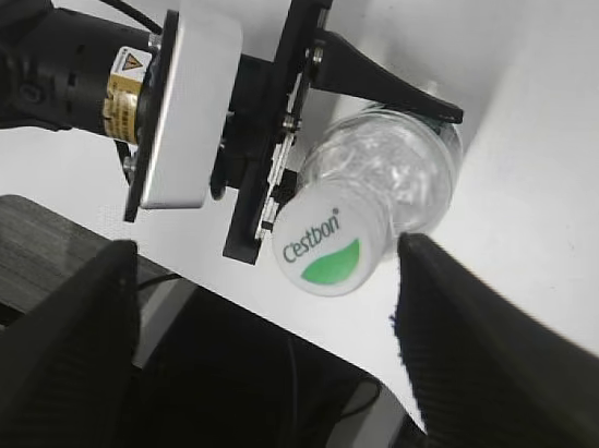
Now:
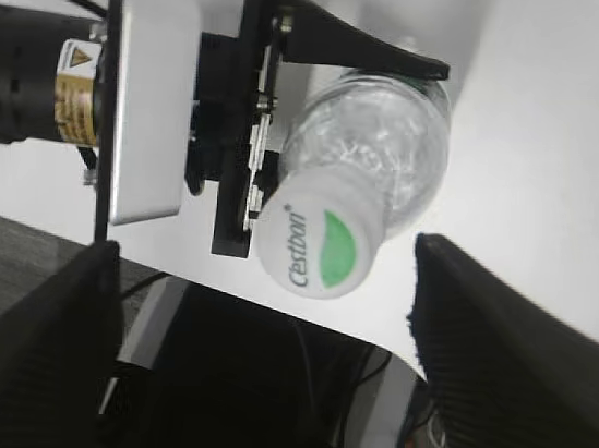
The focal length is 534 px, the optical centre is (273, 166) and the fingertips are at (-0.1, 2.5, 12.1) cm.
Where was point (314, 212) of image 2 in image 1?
[325, 218]
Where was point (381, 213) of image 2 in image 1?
[384, 228]
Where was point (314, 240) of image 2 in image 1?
[323, 242]
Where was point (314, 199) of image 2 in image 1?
[326, 208]
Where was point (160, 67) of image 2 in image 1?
[207, 75]
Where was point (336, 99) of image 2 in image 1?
[356, 127]
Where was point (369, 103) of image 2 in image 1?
[385, 133]
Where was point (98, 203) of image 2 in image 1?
[132, 189]
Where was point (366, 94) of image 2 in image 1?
[383, 125]
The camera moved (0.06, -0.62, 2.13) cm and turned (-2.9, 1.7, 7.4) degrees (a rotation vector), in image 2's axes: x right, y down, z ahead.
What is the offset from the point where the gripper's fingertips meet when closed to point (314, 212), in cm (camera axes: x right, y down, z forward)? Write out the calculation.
In image 1: (325, 218)
Lens distortion: small
With the camera's turn undone = (325, 218) rotated by (2.9, -1.7, -7.4) degrees = (313, 185)
Disparity in y = 185 - 212 = -27 px
Pixels from centre = 185 - 166 = 19 px
Depth = (focal length × move down - pixels from centre × move ahead) / disparity = (534 × (-0.62) - 19 × 2.13) / (-27) = (-331.08 - 40.47) / (-27) = -371.55 / (-27) = 13.8 cm
Right of the camera = (x - centre x) × depth / focal length = (314 - 273) × 13.8 / 534 = 1.1 cm
Down from the camera = (y - centre y) × depth / focal length = (212 - 166) × 13.8 / 534 = 1.2 cm
From the fingertips = (right, down, depth) - fingertips = (1.1, 1.2, 13.8) - (-0.1, 2.5, 12.1) = (1.2, -1.3, 1.7) cm
Is that point where the fingertips would close? no
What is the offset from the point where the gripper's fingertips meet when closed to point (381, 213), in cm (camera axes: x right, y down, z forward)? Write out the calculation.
In image 1: (384, 228)
Lens distortion: small
With the camera's turn undone = (384, 228) rotated by (2.9, -1.7, -7.4) degrees = (372, 187)
Disparity in y = 187 - 213 = -26 px
Pixels from centre = 187 - 166 = 21 px
Depth = (focal length × move down - pixels from centre × move ahead) / disparity = (534 × (-0.62) - 21 × 2.13) / (-26) = (-331.08 - 44.73) / (-26) = -375.81 / (-26) = 14.5 cm
Right of the camera = (x - centre x) × depth / focal length = (381 - 273) × 14.5 / 534 = 2.9 cm
Down from the camera = (y - centre y) × depth / focal length = (213 - 166) × 14.5 / 534 = 1.3 cm
From the fingertips = (right, down, depth) - fingertips = (2.9, 1.3, 14.5) - (-0.1, 2.5, 12.1) = (3.0, -1.2, 2.4) cm
Is that point where the fingertips would close? no
